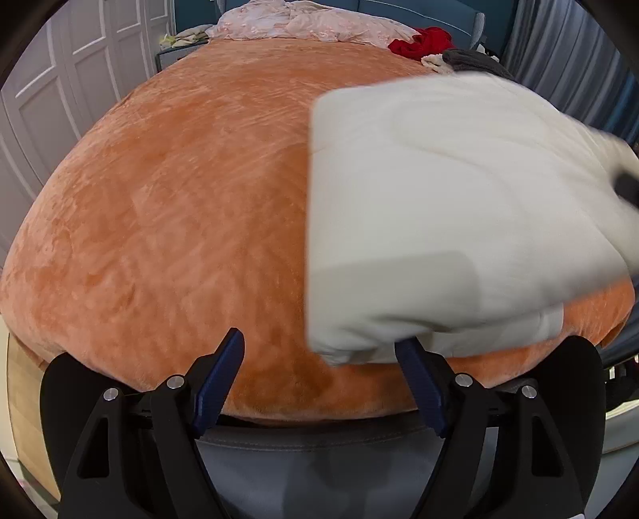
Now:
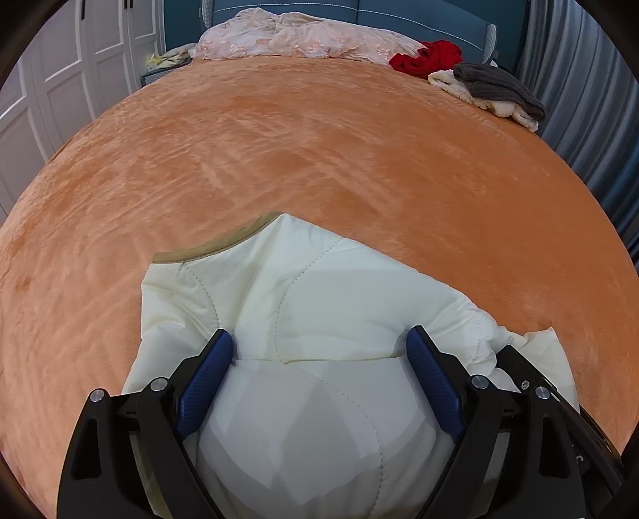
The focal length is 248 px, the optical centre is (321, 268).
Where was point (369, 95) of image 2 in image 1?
[381, 74]
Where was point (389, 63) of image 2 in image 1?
[388, 47]
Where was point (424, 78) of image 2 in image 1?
[418, 60]
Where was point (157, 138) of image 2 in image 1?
[249, 87]
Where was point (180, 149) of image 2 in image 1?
[277, 94]
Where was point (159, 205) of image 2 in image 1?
[287, 116]
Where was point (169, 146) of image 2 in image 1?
[266, 92]
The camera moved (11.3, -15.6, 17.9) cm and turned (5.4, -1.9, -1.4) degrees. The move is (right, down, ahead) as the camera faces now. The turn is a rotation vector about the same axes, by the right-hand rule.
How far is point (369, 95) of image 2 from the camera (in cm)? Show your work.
Match in image 1: (381, 74)
Lens distortion: too large to triangulate
Estimated depth ≈ 42.3 cm
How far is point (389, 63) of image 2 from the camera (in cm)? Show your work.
Match in image 1: (388, 47)
Lens distortion: too large to triangulate
Estimated depth ≈ 80.7 cm
